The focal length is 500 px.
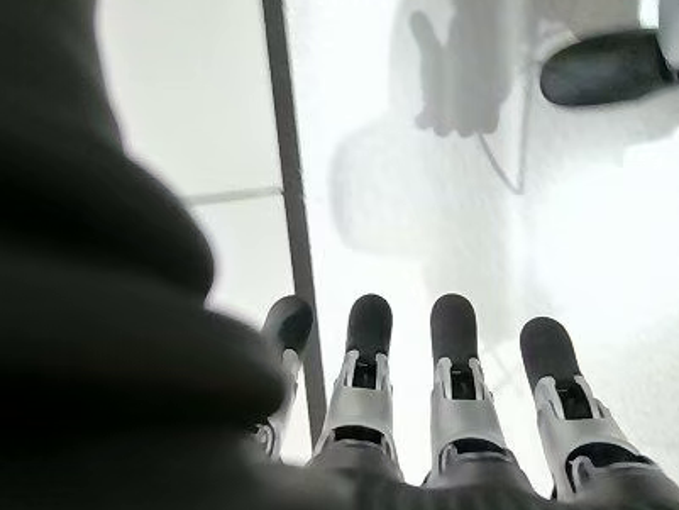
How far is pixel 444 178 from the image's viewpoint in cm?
53.0

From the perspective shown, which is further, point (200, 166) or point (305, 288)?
point (305, 288)

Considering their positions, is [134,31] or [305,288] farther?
[305,288]

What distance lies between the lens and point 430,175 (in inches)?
21.06

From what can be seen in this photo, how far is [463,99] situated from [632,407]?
36.1cm

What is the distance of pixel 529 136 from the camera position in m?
0.496

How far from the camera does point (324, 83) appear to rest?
0.555 m

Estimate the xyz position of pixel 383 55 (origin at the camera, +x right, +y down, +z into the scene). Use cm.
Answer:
(4.5, -20.1, 53.1)

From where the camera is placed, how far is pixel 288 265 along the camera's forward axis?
53.7 cm

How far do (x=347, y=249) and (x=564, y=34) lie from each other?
0.971ft

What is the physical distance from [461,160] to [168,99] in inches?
11.18

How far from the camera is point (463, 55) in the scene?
0.506m

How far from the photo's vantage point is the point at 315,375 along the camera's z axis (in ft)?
1.896

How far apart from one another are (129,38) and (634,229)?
453 mm

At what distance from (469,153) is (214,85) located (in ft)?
0.826

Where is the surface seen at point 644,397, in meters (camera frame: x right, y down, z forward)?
(0.314, 0.146, 0.489)

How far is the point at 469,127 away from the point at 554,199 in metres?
0.110

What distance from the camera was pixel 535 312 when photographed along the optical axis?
518mm

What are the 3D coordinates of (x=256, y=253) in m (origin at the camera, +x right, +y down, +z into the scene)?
(-0.078, -0.001, 0.478)

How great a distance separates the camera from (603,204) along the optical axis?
1.578 ft

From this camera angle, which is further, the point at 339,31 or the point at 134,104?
the point at 339,31
